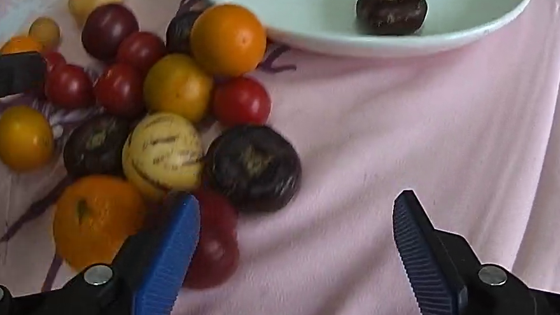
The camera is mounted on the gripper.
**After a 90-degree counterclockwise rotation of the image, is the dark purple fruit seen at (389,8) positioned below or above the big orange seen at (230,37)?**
Above

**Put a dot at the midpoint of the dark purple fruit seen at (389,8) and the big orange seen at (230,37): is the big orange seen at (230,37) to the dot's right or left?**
Left

